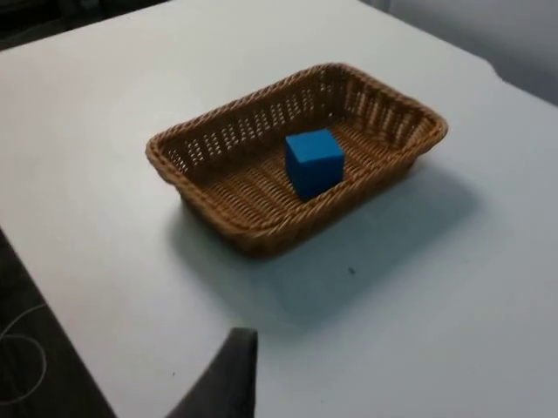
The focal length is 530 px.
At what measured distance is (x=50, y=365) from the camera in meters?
1.278

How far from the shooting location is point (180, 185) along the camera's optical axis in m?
0.506

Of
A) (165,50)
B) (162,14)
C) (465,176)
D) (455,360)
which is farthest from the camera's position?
(162,14)

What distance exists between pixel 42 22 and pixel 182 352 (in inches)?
88.03

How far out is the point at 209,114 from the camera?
592 mm

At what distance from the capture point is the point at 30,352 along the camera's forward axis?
130.0 cm

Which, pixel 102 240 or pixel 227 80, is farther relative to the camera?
pixel 227 80

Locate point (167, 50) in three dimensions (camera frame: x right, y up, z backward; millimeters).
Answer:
(-169, 266, -821)

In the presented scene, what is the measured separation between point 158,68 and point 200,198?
0.372 meters

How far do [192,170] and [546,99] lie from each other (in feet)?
1.837

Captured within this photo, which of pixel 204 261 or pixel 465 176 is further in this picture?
pixel 465 176

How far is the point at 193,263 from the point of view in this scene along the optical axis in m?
0.523

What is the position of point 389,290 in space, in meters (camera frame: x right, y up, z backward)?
(0.105, -0.063, -0.504)

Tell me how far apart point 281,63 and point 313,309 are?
17.69 inches

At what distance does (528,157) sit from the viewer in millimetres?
651

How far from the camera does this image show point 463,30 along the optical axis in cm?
87.4

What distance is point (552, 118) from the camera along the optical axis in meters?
0.709

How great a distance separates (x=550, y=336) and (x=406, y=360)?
5.24 inches

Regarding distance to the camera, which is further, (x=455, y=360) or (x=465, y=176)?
(x=465, y=176)

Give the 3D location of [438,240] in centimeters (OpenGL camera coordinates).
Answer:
(16.6, -1.7, -55.1)

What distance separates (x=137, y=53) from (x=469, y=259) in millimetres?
574

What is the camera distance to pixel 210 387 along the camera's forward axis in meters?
0.089

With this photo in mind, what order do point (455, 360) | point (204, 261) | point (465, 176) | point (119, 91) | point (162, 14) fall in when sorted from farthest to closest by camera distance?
point (162, 14) > point (119, 91) > point (465, 176) > point (204, 261) > point (455, 360)
